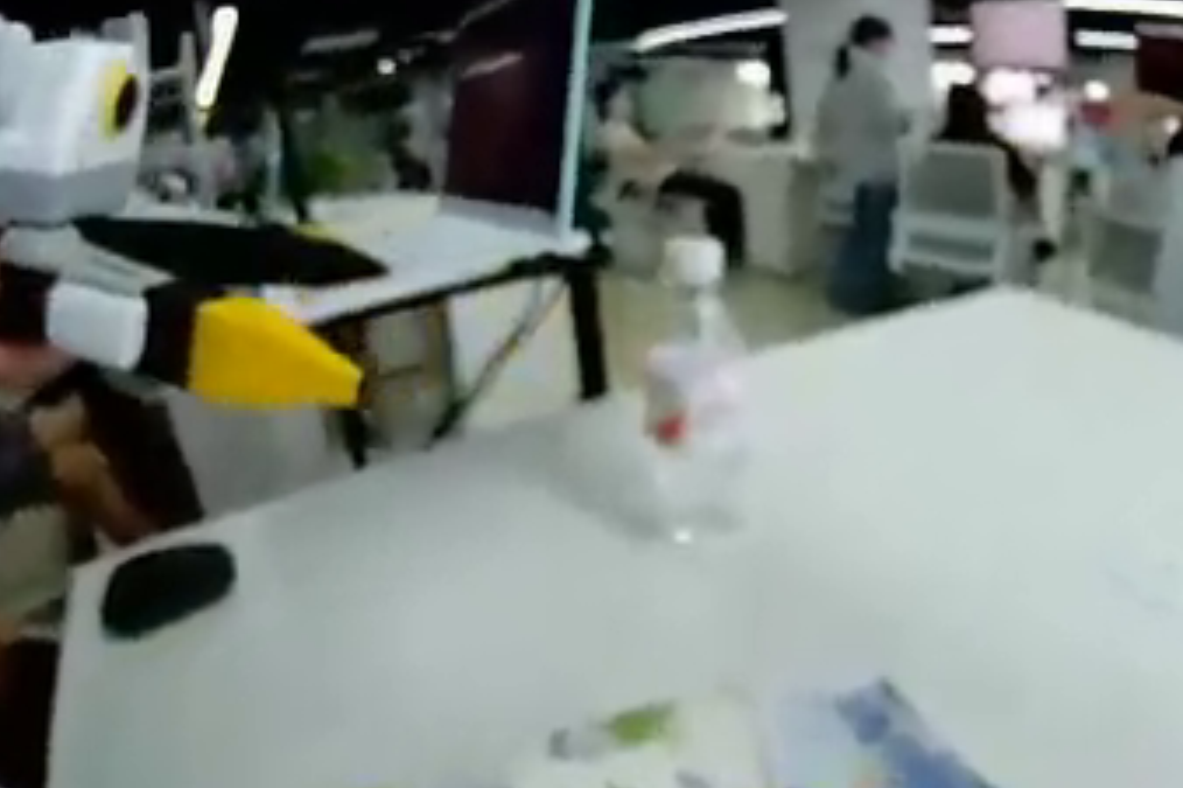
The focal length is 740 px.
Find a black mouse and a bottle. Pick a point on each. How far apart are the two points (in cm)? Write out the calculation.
Black mouse: at (162, 586), depth ≈ 42.7 cm
Bottle: at (694, 376), depth ≈ 39.2 cm
Offset across the image ≈ 35.0 cm
Depth offset = 42.7 − 39.2 = 3.5 cm
Straight-line distance = √(offset across the image² + depth offset²) = √(35.0² + 3.5²) = 35.2 cm
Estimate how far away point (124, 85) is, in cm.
19.9
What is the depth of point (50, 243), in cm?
18.6
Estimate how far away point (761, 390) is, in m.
0.655
